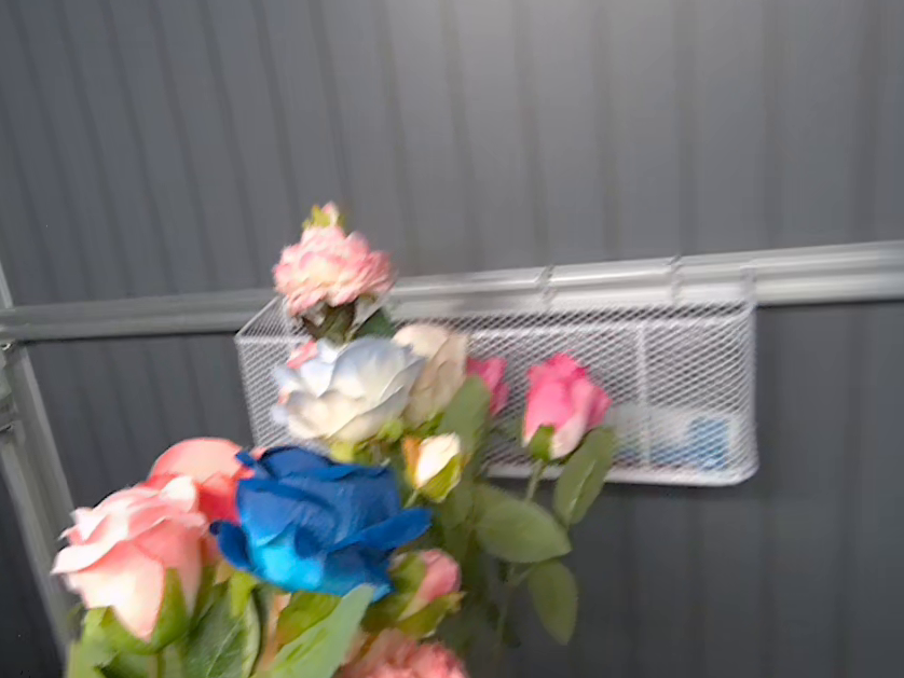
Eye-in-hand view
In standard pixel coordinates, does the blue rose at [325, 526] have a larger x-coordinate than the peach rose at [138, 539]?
yes
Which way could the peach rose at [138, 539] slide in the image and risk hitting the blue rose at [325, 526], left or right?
right
